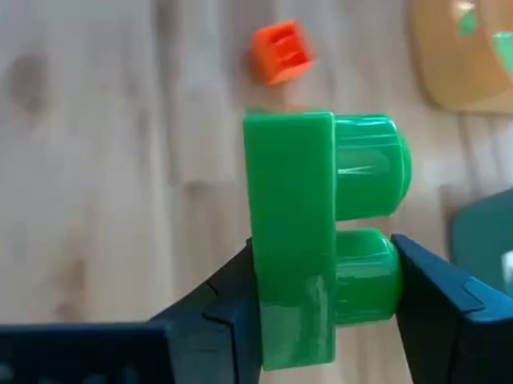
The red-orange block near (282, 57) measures 38 millimetres across.
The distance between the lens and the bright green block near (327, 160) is 73 millimetres.
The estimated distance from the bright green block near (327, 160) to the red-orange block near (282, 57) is 180 millimetres.
